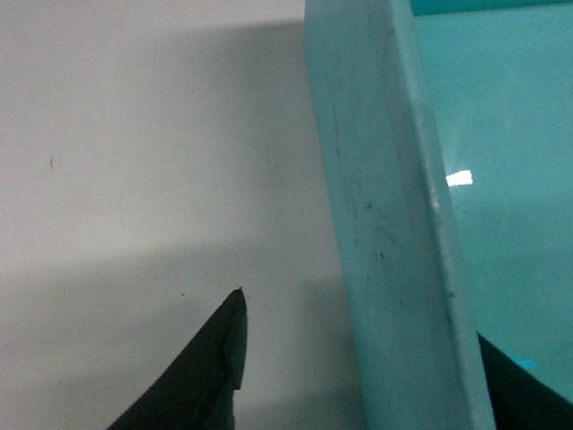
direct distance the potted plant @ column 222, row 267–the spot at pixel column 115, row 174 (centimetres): No potted plant in this image
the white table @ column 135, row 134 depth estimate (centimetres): 14.8
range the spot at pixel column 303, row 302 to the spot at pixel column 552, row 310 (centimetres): 11.1
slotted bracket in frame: No
